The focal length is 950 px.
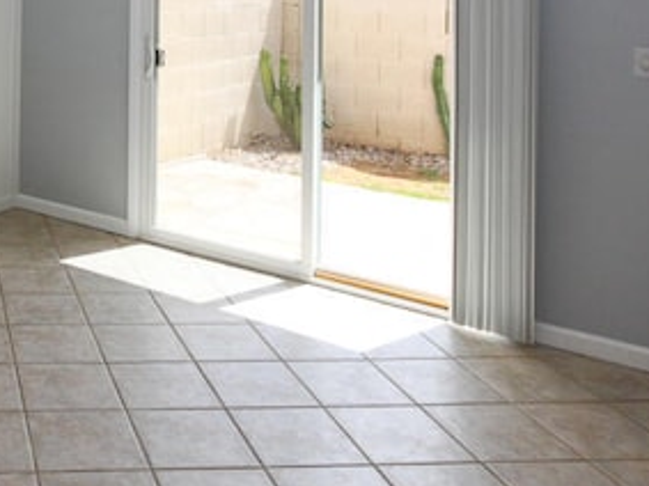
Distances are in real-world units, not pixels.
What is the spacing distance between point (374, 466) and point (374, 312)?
4.65 ft

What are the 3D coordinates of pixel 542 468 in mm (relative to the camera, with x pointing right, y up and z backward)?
(621, -648, -2931)

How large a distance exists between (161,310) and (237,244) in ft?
2.98

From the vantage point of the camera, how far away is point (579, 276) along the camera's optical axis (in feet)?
12.7

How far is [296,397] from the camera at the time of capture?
3324 mm

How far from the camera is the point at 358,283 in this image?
4532mm

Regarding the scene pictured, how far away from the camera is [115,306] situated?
4.12 m

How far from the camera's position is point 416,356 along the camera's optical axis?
3767 mm

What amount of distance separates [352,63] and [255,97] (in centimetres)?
58

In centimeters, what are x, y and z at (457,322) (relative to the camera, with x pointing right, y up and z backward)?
(54, -32, -411)

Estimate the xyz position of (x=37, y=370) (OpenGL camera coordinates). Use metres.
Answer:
(-1.04, -0.46, -3.39)

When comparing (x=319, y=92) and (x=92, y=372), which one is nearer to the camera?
(x=92, y=372)

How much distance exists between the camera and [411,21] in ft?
14.0

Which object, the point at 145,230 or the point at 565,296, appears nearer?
the point at 565,296

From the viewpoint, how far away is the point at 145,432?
298 cm

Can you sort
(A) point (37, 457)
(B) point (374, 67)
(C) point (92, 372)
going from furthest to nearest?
(B) point (374, 67) > (C) point (92, 372) > (A) point (37, 457)

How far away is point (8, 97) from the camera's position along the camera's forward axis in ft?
17.8

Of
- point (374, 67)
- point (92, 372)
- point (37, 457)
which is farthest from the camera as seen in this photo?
point (374, 67)

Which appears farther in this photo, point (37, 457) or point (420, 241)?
point (420, 241)

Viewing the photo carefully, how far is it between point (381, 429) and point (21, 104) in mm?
3403

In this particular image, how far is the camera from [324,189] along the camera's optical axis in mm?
4621

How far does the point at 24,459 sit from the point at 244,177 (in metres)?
2.50

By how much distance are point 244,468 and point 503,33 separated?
2.01 meters
